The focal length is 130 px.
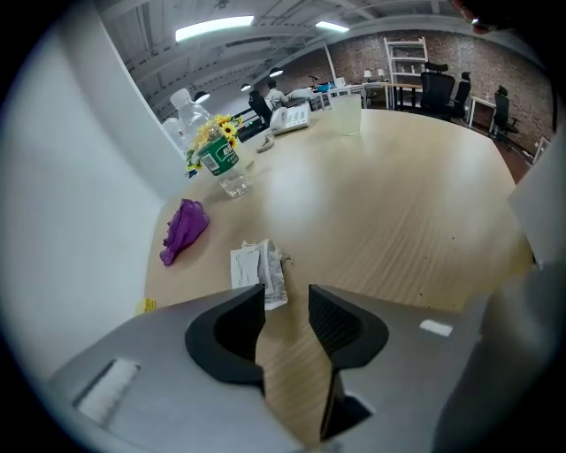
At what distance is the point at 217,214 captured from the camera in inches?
10.79

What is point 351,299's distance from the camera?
0.066 meters

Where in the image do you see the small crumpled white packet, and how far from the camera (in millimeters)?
(257, 271), 123 millimeters

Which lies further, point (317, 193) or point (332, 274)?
point (317, 193)

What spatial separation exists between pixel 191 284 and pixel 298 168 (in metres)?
0.293

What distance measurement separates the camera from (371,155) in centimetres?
21.6

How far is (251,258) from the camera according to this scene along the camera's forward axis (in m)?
0.133

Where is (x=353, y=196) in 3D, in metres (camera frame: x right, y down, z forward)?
(0.095, -0.037, 0.172)

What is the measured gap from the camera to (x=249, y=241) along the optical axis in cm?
19.0

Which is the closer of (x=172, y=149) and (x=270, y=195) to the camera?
(x=270, y=195)

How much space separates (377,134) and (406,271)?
343 millimetres

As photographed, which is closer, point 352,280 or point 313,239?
point 352,280

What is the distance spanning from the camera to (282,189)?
0.240 meters

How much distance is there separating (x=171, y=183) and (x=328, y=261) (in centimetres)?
105.0

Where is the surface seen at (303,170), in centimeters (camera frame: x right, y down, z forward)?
(3.9, -10.8, 25.9)

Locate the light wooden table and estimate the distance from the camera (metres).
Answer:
(399, 204), 0.137 metres

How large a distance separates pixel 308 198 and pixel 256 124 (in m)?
4.037

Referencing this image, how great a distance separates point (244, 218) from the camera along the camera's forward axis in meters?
0.229

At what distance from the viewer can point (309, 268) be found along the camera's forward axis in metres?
0.135
